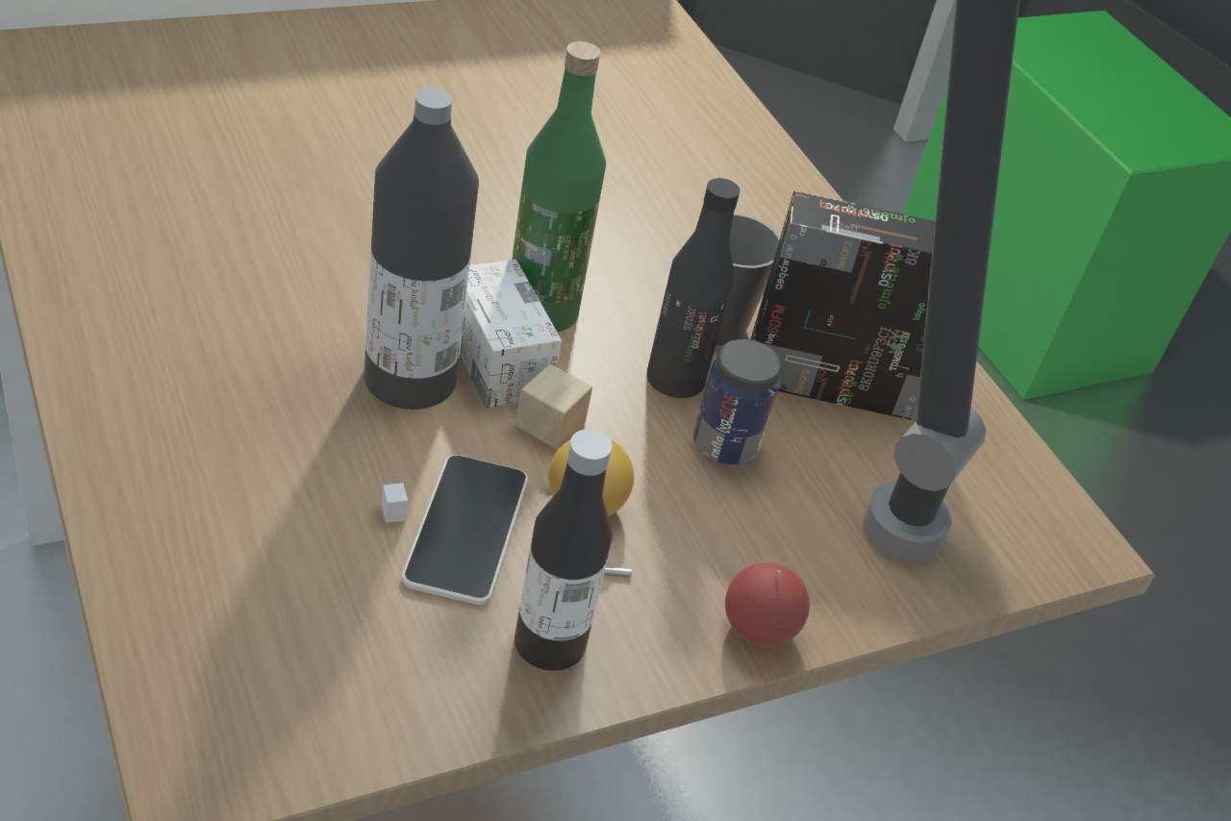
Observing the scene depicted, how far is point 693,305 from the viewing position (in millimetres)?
1376

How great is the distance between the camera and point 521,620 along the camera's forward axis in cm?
118.1

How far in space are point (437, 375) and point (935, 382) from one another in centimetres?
45.1

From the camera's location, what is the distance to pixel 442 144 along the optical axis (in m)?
1.218

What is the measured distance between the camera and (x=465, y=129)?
1735mm

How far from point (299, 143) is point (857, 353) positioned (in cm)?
67.6

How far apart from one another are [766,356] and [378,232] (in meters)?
0.365

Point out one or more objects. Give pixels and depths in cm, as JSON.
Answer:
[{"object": "jar", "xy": [738, 402], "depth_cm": 133.8}, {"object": "bottle", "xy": [566, 560], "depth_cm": 110.4}]

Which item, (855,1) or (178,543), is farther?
(855,1)

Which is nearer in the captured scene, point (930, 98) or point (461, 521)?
point (461, 521)

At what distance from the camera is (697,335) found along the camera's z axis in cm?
140.0

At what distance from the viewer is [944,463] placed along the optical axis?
1.257 metres

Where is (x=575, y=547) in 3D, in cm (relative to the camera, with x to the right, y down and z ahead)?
(-3.0, 10.1, 109.8)

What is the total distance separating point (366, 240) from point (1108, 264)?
168.0 cm

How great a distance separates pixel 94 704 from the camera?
2.140 metres

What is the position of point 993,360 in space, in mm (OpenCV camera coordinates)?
(772, -101, 3024)

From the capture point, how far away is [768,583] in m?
1.215
